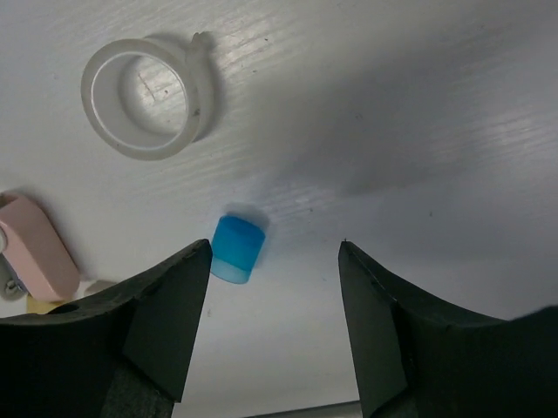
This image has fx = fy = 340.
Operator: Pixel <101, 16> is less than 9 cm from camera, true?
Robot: no
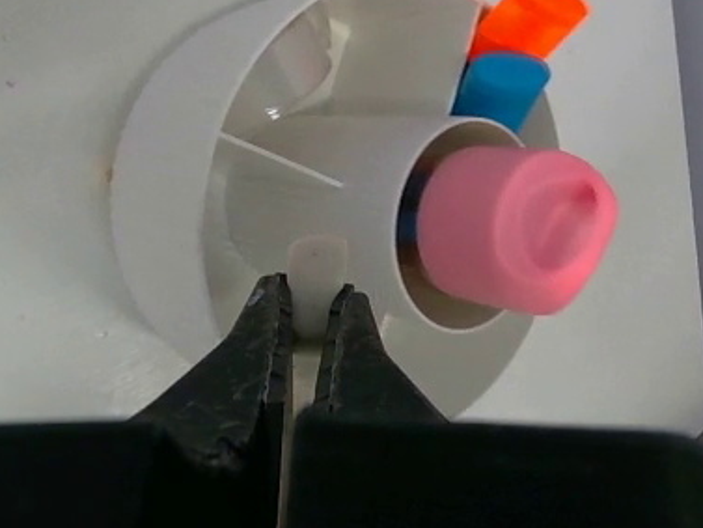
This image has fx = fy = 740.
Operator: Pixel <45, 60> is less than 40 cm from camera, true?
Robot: yes
